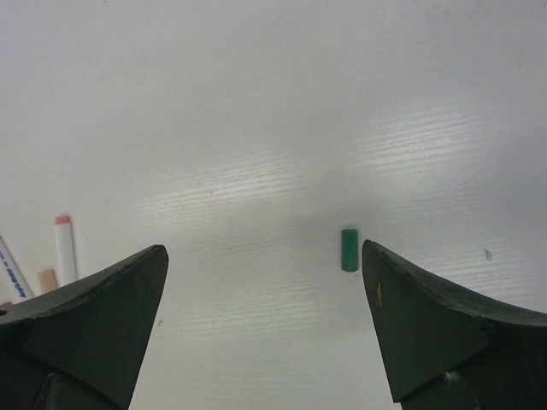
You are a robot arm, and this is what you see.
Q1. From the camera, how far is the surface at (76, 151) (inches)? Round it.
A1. 12in

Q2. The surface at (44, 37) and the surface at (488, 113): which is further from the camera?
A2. The surface at (44, 37)

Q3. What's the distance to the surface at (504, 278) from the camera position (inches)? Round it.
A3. 9in

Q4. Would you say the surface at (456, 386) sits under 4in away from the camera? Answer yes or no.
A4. Yes

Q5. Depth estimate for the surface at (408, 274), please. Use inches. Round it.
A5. 4in

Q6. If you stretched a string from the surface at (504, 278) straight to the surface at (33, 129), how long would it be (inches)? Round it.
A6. 16in

